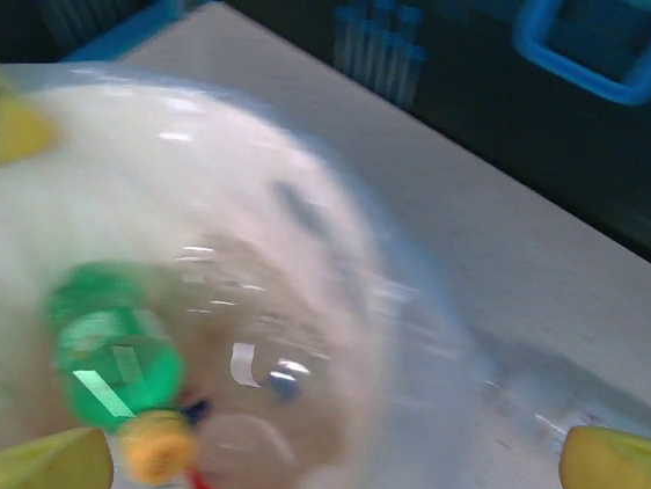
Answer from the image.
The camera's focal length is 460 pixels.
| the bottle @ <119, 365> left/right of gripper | Left. |
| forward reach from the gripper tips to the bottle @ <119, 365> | 0.129 metres. |
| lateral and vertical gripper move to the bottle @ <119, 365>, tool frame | 0.114 metres left, then 0.075 metres down. |
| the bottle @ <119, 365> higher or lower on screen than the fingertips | Higher. |
